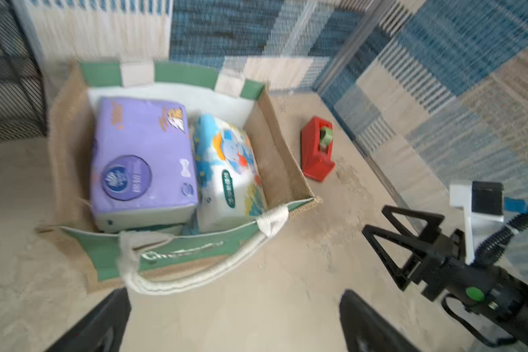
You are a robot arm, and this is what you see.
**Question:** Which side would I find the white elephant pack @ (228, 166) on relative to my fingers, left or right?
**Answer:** left

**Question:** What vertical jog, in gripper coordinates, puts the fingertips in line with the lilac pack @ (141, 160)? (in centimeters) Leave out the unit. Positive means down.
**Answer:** 2.3

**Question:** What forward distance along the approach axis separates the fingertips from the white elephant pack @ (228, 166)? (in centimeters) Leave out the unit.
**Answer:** 19.5

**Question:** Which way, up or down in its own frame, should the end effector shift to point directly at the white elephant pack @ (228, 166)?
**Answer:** down

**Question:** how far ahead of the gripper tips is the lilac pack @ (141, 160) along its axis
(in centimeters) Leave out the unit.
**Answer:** 15.1

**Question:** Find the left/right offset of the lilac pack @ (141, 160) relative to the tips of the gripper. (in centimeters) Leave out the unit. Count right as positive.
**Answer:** -10.2

